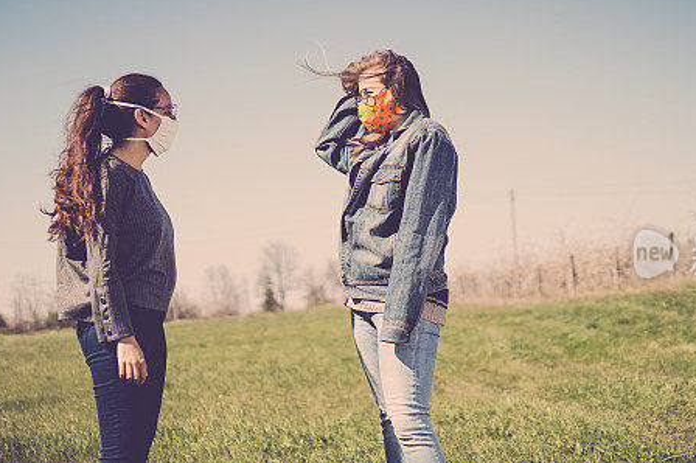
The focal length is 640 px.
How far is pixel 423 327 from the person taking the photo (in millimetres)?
2867

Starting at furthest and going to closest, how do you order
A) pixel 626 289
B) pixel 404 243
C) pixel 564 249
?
pixel 564 249 → pixel 626 289 → pixel 404 243

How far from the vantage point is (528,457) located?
475 centimetres

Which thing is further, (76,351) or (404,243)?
(76,351)

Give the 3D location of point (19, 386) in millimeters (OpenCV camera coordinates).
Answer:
(-6700, 3165, 12948)

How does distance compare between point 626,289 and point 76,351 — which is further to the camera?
point 626,289

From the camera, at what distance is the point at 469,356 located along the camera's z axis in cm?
1249

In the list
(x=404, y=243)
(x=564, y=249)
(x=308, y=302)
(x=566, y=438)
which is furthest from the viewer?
(x=308, y=302)

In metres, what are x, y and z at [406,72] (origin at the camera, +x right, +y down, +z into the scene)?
(0.29, -0.78, 3.16)

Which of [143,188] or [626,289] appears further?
[626,289]

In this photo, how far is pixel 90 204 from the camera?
8.65 feet

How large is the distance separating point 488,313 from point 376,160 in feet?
68.2

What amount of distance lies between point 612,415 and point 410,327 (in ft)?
15.5

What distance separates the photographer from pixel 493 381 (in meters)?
9.67

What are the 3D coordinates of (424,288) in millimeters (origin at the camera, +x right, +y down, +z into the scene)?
(334, 248, 2741)

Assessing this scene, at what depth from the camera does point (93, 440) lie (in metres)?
6.48

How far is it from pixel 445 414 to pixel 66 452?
3.80 meters

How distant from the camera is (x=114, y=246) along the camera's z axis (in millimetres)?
2694

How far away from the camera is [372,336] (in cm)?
300

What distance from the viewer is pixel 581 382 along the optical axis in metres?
8.40

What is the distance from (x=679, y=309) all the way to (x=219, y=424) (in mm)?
12278

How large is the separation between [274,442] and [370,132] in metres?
3.70

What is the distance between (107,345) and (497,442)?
12.1ft
